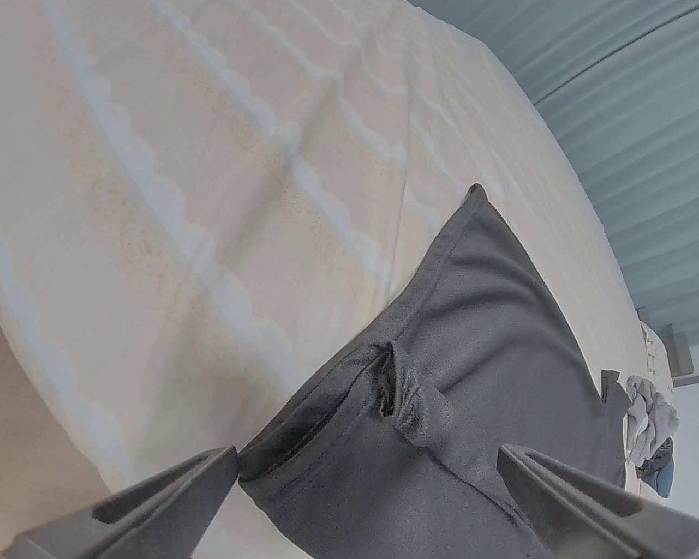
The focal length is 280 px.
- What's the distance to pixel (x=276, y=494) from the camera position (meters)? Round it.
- Around 0.09 m
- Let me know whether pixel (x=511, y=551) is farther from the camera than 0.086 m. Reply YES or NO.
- YES
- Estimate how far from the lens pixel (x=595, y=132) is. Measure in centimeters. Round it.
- Around 100 cm
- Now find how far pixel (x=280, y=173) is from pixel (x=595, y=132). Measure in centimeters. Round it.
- Around 161 cm
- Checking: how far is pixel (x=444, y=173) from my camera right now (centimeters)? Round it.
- Around 25 cm
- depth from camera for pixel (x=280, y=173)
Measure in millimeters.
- Around 152 mm
